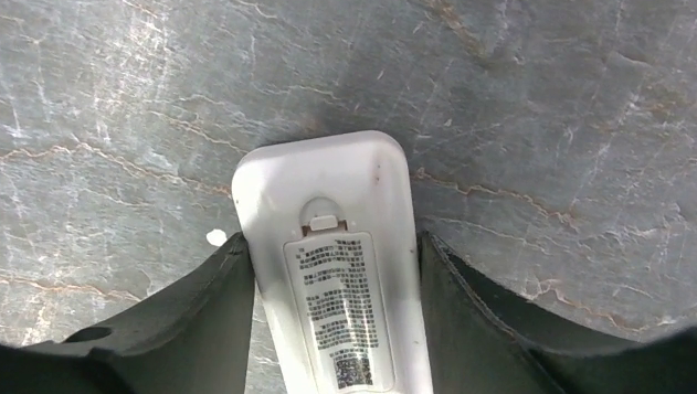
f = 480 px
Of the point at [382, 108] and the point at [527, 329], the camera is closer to the point at [527, 329].
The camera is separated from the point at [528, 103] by 14 centimetres.
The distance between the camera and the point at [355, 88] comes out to 13 centimetres.
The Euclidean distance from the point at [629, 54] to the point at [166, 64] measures 13 centimetres.
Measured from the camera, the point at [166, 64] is 13 centimetres away.
